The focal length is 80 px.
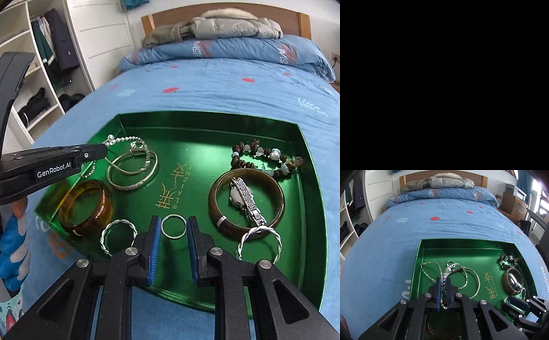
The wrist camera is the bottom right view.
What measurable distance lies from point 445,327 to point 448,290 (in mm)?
78

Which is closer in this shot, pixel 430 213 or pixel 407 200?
pixel 430 213

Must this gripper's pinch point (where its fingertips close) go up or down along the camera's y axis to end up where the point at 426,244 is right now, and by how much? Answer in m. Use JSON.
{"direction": "up", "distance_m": 0.068}

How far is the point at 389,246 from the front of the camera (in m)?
0.218

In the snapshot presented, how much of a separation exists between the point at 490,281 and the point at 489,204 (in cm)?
114.1

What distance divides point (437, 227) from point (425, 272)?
0.614 ft

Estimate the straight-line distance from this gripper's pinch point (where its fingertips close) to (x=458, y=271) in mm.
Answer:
47

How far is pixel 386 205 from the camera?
0.707 metres

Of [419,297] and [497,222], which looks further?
[497,222]

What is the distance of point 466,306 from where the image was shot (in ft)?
0.199

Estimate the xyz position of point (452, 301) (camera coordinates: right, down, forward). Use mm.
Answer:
(9, 43, 72)

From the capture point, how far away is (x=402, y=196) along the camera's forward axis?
0.682 metres

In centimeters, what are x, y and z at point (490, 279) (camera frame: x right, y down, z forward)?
(10.4, 4.8, 15.1)

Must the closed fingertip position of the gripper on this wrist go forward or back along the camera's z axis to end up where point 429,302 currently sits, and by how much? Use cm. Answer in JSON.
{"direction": "back", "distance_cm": 5.8}

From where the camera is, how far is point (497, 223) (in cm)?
36.5

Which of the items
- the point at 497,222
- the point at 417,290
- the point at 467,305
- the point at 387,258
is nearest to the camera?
the point at 467,305

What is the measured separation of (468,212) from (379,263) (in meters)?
0.504

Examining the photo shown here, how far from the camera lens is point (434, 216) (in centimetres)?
35.5

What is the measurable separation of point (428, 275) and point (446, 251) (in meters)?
0.077

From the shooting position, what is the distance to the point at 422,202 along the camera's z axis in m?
0.623

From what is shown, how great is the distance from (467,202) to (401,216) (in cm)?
67.4

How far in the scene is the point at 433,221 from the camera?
1.032 ft

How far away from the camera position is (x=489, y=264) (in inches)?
7.00

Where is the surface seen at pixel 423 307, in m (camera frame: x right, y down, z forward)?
(-0.018, 0.043, 0.060)

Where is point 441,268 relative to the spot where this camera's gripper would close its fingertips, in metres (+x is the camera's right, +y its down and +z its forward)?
(-0.004, -0.013, 0.041)

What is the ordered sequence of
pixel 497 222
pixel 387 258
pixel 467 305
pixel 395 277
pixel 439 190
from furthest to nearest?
pixel 439 190 > pixel 497 222 > pixel 387 258 > pixel 395 277 > pixel 467 305

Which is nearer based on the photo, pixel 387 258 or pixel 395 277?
pixel 395 277
